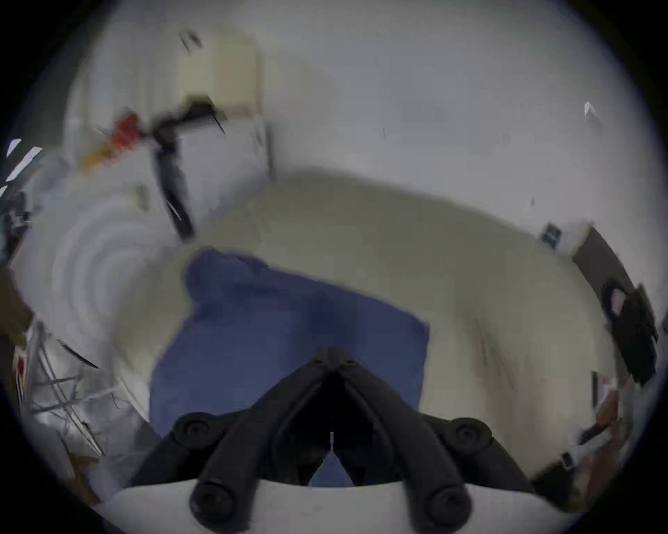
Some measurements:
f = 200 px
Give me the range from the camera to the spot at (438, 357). 11.7 inches.
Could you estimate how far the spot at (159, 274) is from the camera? 14.4 inches.
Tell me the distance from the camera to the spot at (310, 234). 19.6 inches.
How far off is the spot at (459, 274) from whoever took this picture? 17.6 inches.
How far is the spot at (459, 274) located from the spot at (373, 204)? 14.7 inches.
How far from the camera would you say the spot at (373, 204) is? 26.0 inches.
